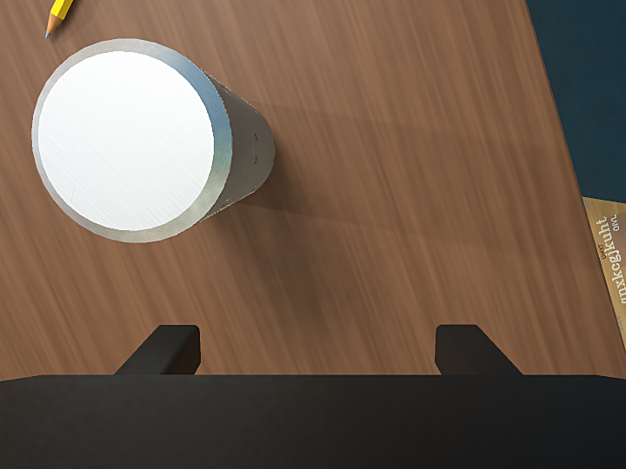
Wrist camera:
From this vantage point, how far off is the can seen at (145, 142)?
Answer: I'd say 12.6 cm.
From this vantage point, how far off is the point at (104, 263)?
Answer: I'd say 26.9 cm.
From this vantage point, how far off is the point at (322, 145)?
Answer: I'd say 25.7 cm.
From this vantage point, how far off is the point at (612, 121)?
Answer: I'd say 77.0 cm.
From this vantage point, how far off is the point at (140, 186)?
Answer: I'd say 12.8 cm.
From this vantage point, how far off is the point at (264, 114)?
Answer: I'd say 25.5 cm.
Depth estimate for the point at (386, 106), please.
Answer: Depth: 25.3 cm.
